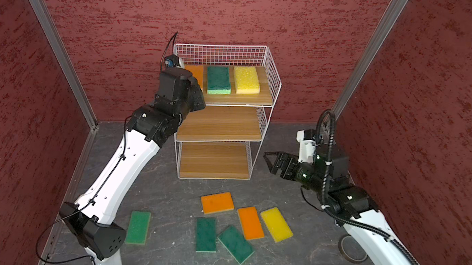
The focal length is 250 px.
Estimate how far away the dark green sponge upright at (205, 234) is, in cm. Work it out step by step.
Opposite edges: (205, 216), (205, 253)
Real size ≈ 12.5 cm
Apparent size = 253 - 216 = 37 px
Depth = focal length × real size / apparent size = 250 × 12.5 / 37 = 84.5 cm
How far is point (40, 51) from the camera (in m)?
0.870
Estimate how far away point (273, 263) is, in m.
0.830
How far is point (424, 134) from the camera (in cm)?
74.0
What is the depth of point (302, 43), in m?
0.940
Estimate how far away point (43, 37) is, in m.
0.893
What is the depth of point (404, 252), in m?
0.442
